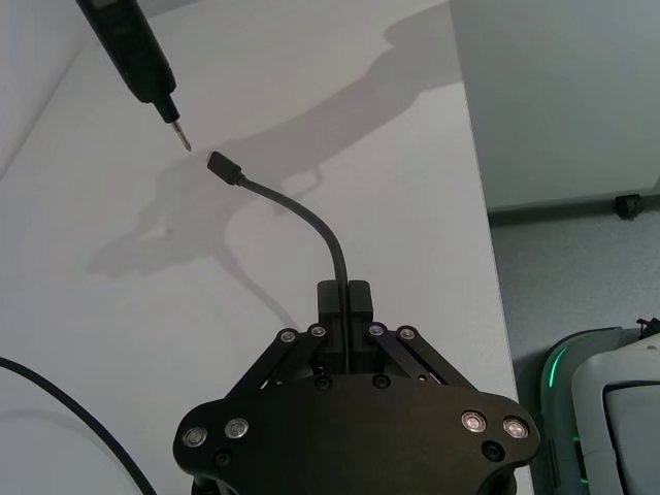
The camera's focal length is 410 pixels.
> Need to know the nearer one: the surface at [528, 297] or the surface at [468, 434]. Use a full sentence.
Comparing the surface at [528, 297] with the surface at [468, 434], the nearer to the camera is the surface at [468, 434].
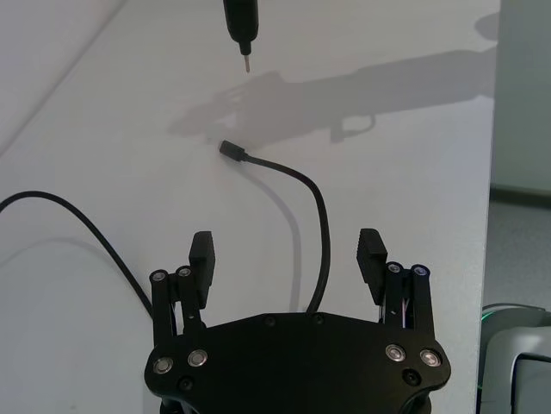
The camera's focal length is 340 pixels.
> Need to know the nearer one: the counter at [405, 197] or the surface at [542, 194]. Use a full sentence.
Comparing the counter at [405, 197] with the surface at [542, 194], the nearer to the camera is the counter at [405, 197].
